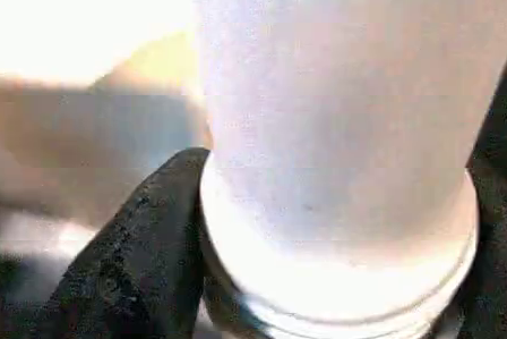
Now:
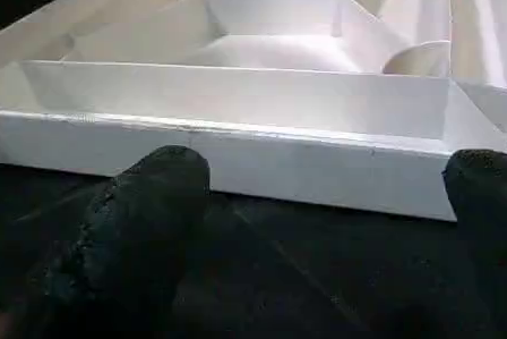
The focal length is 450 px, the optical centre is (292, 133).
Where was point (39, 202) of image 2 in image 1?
out of view
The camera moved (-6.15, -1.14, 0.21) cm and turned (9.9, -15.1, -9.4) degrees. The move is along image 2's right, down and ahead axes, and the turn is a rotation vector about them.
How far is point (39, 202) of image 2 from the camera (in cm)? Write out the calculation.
In image 1: out of view, so can't triangulate
Depth ≈ 25.6 cm
